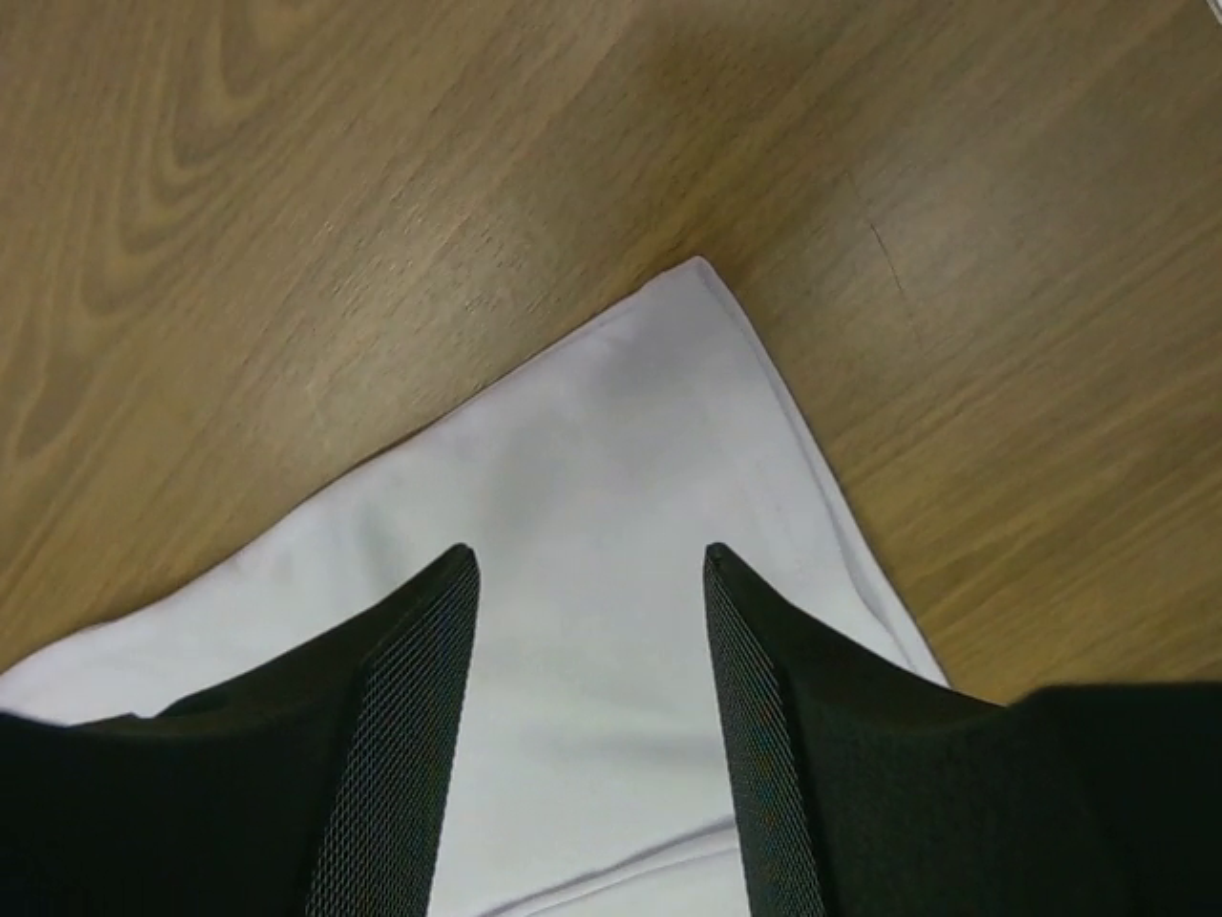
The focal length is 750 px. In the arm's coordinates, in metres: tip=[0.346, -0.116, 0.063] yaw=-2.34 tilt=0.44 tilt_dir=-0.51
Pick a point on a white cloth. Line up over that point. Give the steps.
White cloth: pixel (652, 440)
Where the gripper would land: (615, 452)
Offset right in the picture ≈ 0.009 m
Offset up in the picture ≈ 0.003 m
Picture right, in the arm's axes = (cos(yaw), sin(yaw)) = (cos(-2.34), sin(-2.34)) = (-0.696, -0.718)
Picture up, in the arm's axes = (-sin(yaw), cos(yaw)) = (0.718, -0.696)
Move = offset right × picture right + offset up × picture up = 0.009 × (-0.696, -0.718) + 0.003 × (0.718, -0.696) = (-0.004, -0.009) m
New position = tip + move = (0.346, -0.116) + (-0.004, -0.009) = (0.342, -0.125) m
Distance to move = √((-0.004)² + (-0.009)²) = 0.010 m
Lined up to begin with (within 0.02 m)? 0.010 < 0.02, so yes
